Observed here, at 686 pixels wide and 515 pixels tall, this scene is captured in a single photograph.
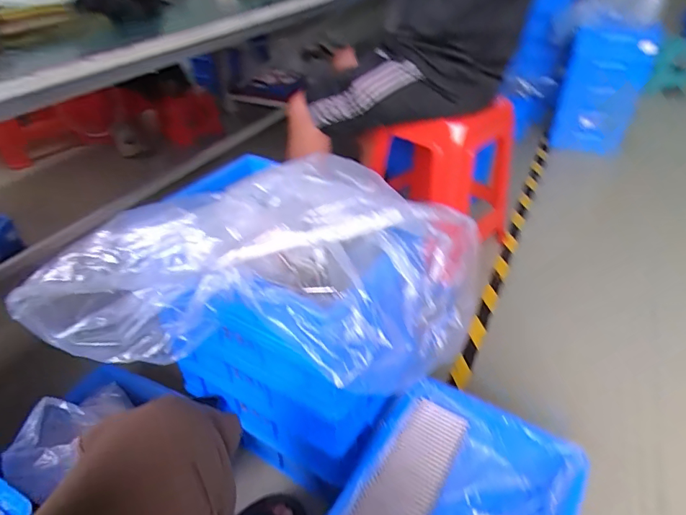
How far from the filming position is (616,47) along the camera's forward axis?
5.845 feet

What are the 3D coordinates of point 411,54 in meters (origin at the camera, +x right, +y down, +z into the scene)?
(0.166, -0.496, 1.120)

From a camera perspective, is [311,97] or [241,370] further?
[311,97]

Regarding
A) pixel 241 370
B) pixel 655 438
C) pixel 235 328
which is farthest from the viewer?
pixel 655 438

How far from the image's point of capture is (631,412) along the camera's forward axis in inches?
37.21

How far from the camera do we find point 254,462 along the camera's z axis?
93.2cm

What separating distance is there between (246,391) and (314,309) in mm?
335

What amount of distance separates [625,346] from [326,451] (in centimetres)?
71.4

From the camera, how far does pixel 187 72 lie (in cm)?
212.3

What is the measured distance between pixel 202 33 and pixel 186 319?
1.763 feet

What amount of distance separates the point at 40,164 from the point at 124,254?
1.574 m

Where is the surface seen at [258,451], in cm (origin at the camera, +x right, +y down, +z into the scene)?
(-17.0, 39.0, 91.8)

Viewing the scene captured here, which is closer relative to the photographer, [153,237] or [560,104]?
[153,237]

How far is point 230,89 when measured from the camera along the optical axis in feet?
7.701

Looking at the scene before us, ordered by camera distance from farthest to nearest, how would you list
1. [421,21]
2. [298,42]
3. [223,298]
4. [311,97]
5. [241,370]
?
[298,42] > [311,97] > [421,21] > [241,370] > [223,298]

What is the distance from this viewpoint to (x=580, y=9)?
211.7 cm

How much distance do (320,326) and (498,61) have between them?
913 mm

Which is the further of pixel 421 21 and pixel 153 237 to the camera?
pixel 421 21

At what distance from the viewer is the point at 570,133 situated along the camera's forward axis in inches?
79.33

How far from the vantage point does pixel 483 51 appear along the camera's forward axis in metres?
1.078

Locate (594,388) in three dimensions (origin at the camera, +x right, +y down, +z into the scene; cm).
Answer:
(53.7, 28.0, 98.0)

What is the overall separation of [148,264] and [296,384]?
0.289 metres

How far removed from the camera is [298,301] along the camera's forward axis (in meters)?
0.568
